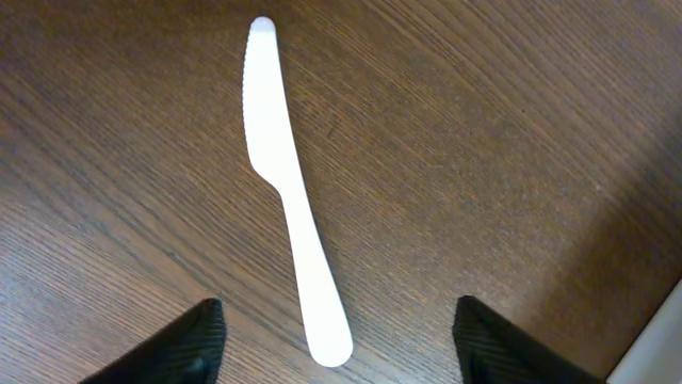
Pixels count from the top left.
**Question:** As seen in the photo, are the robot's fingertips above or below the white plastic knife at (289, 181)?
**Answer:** Below.

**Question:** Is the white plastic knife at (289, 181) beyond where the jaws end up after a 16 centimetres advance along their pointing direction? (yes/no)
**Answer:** No.

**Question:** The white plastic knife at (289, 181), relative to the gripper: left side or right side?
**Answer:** Left.

